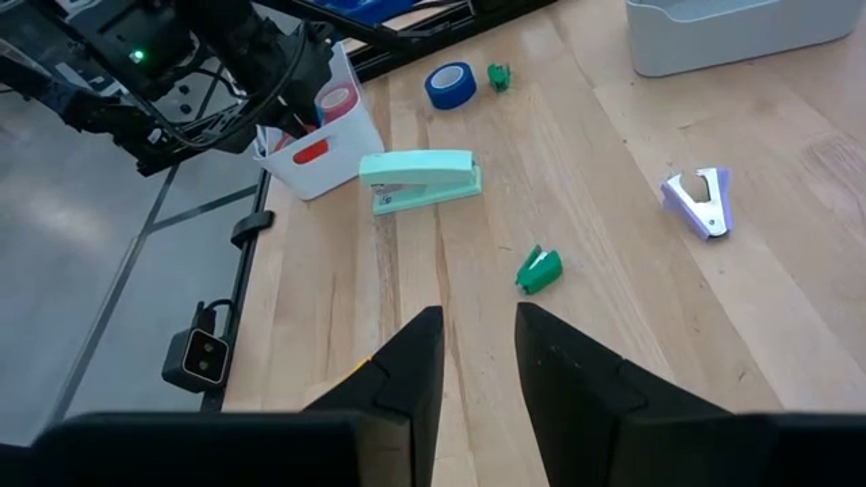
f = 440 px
**Question:** Describe the mint-green stapler's position with the gripper's fingertips as the reference point: three values x, y, z in metres, camera axes x right, y down, z forward.
**Answer:** (-0.029, -0.085, 0.316)

**Question:** If the gripper's fingertips are the origin and the axes are the camera's (x right, y down, z forward), what are the purple staple remover's coordinates in metres?
**Answer:** (0.190, -0.042, 0.211)

